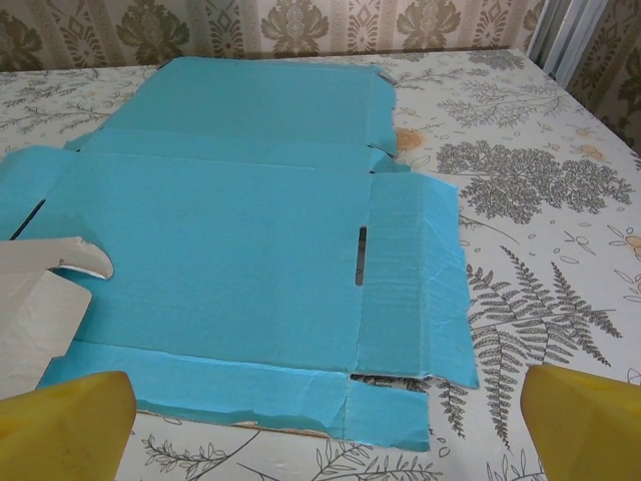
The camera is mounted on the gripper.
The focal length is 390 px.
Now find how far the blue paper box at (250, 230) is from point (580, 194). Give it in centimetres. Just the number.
22.1
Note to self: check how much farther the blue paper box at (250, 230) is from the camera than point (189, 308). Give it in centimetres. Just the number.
3.6
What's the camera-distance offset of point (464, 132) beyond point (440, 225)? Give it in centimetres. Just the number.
10.0
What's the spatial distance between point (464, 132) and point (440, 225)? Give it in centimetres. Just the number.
13.6
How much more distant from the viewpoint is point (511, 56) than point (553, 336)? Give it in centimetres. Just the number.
22.4
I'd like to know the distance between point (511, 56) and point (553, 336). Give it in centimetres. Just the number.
34.2
